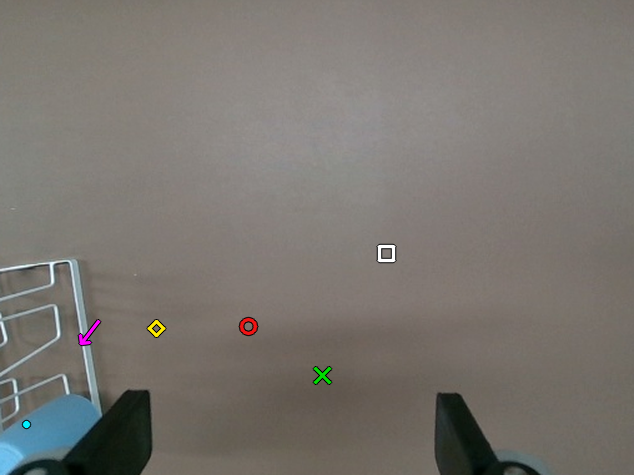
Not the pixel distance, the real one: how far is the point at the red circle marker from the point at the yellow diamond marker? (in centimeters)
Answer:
11.6
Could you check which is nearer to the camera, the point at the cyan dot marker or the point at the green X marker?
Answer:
point at the cyan dot marker
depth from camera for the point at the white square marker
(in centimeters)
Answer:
58.3
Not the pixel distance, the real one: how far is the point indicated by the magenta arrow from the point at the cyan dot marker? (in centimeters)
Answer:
12.1
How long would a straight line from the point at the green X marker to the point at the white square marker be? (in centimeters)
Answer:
16.9
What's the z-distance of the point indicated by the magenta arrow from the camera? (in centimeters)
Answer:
61.1
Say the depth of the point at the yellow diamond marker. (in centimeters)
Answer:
60.7
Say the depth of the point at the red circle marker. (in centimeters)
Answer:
60.0
